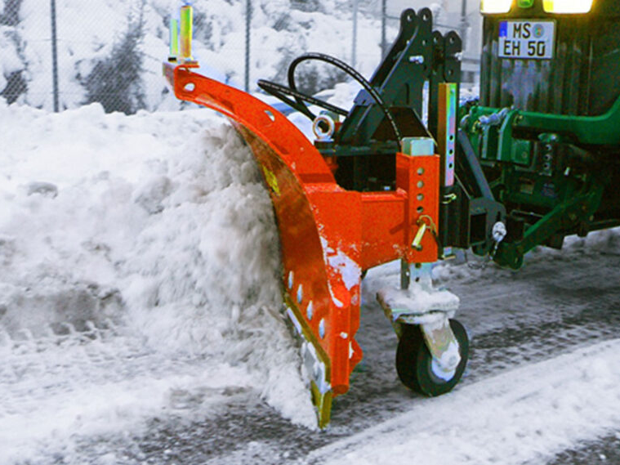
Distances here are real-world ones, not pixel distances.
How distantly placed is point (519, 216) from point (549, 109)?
578mm

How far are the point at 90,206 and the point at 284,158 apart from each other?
6.57ft

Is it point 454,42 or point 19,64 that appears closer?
point 454,42

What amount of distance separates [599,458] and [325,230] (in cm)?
122

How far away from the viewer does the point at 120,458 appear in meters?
2.96

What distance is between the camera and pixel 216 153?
157 inches

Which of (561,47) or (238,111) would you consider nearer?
(238,111)

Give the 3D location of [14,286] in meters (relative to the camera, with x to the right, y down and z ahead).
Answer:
(-1.42, 0.26, 4.23)

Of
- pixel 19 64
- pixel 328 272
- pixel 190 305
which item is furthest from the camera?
pixel 19 64

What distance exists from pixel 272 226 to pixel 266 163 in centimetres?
31

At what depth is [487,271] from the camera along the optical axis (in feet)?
17.5

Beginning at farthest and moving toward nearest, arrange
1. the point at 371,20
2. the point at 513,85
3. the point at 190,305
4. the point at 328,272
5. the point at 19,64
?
the point at 371,20 > the point at 19,64 > the point at 513,85 > the point at 190,305 > the point at 328,272

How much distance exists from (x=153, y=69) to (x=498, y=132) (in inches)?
291

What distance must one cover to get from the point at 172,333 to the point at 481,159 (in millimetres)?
1949

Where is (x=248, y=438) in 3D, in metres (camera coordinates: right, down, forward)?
(-0.22, 0.73, 3.14)

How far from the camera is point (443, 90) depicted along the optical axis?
3.31m

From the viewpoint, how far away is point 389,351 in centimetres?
402

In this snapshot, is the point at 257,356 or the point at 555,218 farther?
the point at 555,218

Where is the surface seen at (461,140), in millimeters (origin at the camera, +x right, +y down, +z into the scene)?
(624, -380, 3695)

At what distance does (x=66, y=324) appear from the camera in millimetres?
4112

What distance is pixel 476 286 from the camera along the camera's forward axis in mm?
5059

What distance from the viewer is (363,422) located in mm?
3294

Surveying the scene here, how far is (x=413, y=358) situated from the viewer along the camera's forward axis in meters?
3.46
